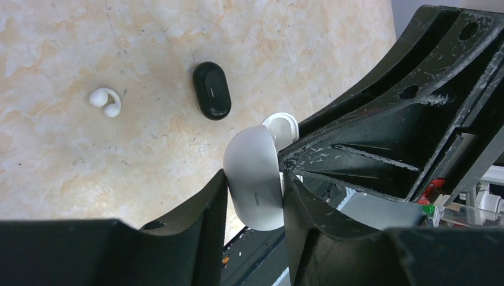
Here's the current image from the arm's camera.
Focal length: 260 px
(1) Measure the width of the black oval case from the image. Tell me briefly.
Solution: I'd estimate 3.7cm.
(2) What is the length of the black oval case at its widest or tallest, whichever is longer? Tell me briefly.
Solution: Probably 6.5cm.
(3) What is the direct line distance between the black oval case seen at [208, 77] and the small white earbud seen at [98, 98]? Tell me briefly.
Solution: Roughly 11.0cm.
